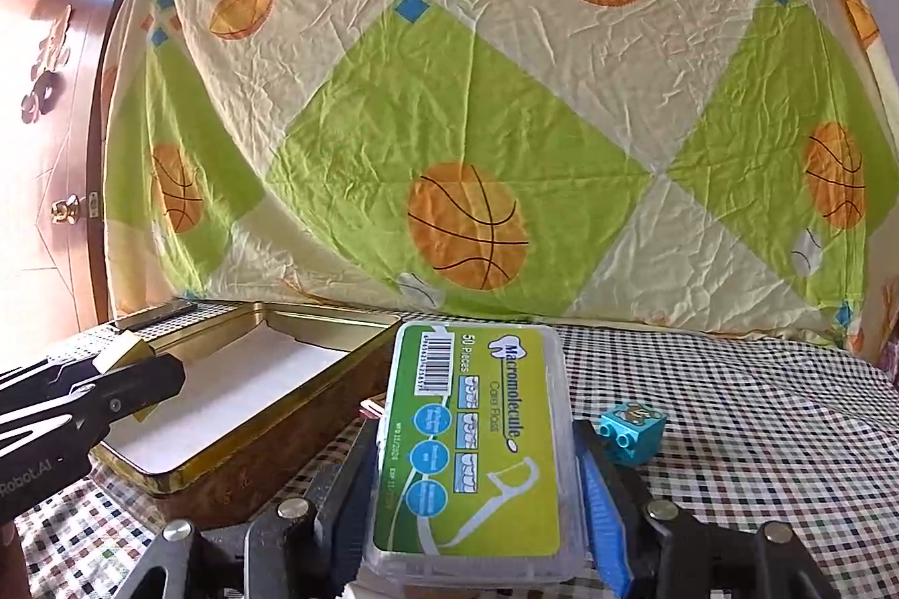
Question: is the green label at pixel 468,470 thinner than 0.09 meters across
Answer: Yes.

Question: Which is further into the scene, the blue toy brick at pixel 632,428 or the green label at pixel 468,470? Tell me briefly.
Answer: Probably the blue toy brick.

